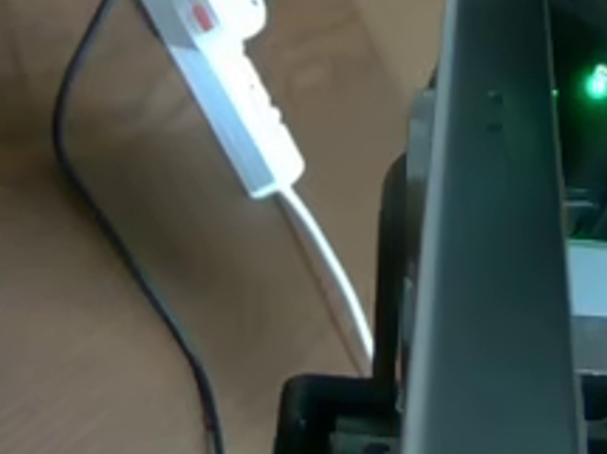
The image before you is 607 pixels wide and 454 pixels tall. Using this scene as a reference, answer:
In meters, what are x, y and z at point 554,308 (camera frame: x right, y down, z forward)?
(0.023, 0.007, 0.081)

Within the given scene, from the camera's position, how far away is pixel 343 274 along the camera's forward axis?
70.1 centimetres

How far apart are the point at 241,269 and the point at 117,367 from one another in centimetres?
14.8

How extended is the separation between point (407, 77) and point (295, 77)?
0.851 ft

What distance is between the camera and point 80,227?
19.45 inches

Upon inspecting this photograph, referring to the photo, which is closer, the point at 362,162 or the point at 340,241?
the point at 340,241

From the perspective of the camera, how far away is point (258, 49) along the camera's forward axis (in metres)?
0.771

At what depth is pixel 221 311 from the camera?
566 millimetres

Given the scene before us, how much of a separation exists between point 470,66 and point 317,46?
2.614 feet

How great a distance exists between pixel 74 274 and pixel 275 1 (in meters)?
0.439

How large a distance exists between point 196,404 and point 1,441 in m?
0.127

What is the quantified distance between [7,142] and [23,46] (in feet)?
0.225

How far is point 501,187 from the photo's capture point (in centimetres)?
9.3

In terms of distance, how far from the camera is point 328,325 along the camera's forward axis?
2.201 ft

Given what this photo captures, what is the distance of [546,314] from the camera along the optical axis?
0.080 meters

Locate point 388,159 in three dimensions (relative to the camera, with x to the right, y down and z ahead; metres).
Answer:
(0.087, -0.068, 0.923)

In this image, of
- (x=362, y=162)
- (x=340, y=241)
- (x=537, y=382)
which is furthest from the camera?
(x=362, y=162)

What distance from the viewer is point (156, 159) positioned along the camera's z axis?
1.889 feet

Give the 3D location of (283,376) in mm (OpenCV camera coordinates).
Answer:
(-9, 93, 593)

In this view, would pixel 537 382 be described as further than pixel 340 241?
No

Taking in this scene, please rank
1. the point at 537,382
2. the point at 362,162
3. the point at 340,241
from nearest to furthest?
the point at 537,382, the point at 340,241, the point at 362,162

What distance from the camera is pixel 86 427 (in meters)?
0.440
